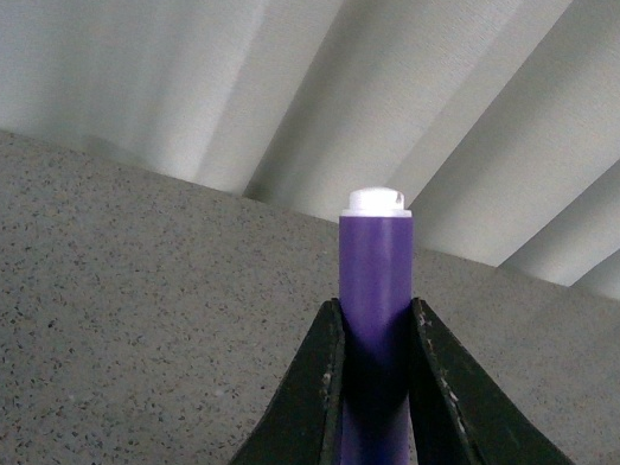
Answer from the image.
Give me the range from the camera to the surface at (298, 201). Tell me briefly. The z-distance from the camera to the surface at (298, 201) is 17.9in.
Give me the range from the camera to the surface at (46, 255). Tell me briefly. The z-distance from the camera to the surface at (46, 255) is 11.1in.
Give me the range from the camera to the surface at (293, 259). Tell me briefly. The z-distance from the camera to the surface at (293, 259) is 15.2in.
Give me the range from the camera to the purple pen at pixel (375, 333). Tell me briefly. The z-distance from the camera to the purple pen at pixel (375, 333) is 3.5in.
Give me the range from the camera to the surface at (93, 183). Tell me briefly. The z-distance from the camera to the surface at (93, 183) is 13.4in.
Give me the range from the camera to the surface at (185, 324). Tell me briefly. The z-distance from the camera to the surface at (185, 324) is 11.5in.
